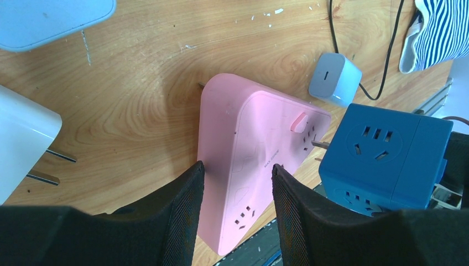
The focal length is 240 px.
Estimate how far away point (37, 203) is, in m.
0.12
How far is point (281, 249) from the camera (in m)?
0.11
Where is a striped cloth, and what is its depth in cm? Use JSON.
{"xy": [437, 40], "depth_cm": 37.0}
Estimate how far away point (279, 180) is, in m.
0.12
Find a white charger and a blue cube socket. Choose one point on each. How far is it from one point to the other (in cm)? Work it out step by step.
White charger: at (336, 78), depth: about 21.2 cm
Blue cube socket: at (383, 163), depth: about 13.8 cm
Gap in the image plane: about 6.7 cm
Depth gap = 21.2 - 13.8 = 7.4 cm
Total distance = sqrt(gap in the image plane^2 + depth gap^2) = sqrt(6.7^2 + 7.4^2) = 10.0 cm
